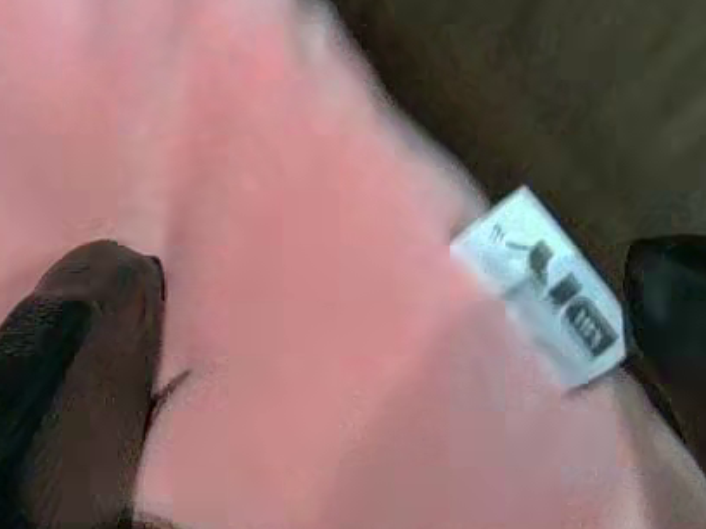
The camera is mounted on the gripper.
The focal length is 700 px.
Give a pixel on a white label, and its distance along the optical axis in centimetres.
<542, 282>, 11.0cm

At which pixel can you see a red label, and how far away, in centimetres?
I can't spot any red label.

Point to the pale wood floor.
This photo doesn't show any pale wood floor.

